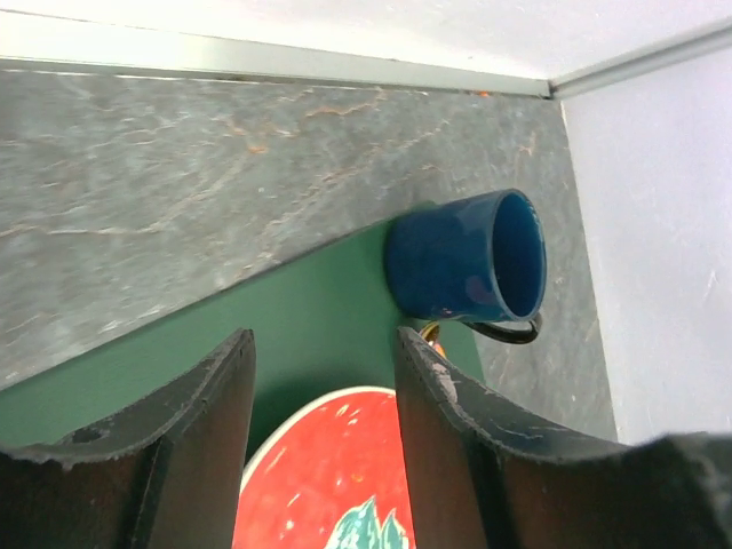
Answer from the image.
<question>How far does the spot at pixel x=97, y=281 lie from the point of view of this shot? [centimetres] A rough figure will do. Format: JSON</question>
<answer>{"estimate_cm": 21}</answer>
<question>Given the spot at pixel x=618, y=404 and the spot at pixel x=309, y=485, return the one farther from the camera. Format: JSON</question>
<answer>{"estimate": "spot at pixel x=618, y=404"}</answer>
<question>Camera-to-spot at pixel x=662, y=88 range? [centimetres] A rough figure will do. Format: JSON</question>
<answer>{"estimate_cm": 66}</answer>
